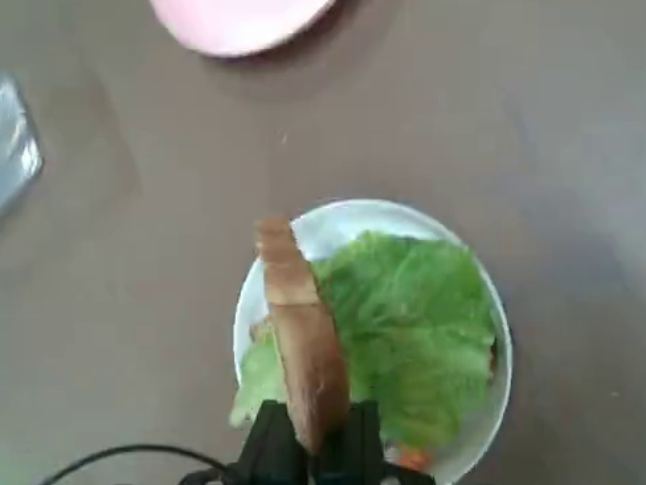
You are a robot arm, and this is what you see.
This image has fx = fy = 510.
depth order pixel (123, 412) vs pixel (359, 395) - farther:
pixel (123, 412)
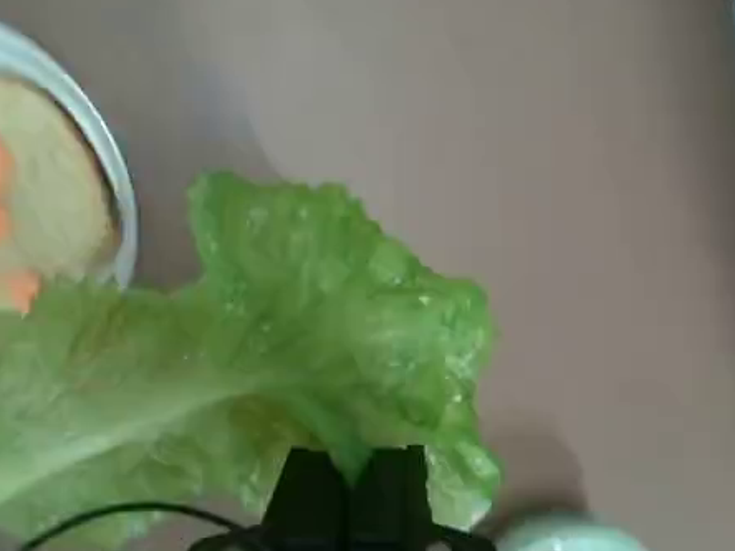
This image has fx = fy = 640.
depth order pixel (401, 536) vs pixel (292, 326) - farther:
pixel (292, 326)
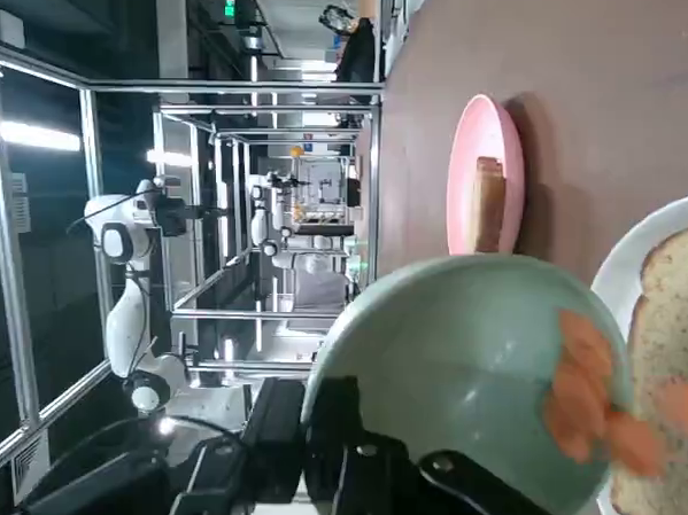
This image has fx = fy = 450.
depth order pixel (353, 243) vs pixel (678, 375) - farther:
pixel (353, 243)
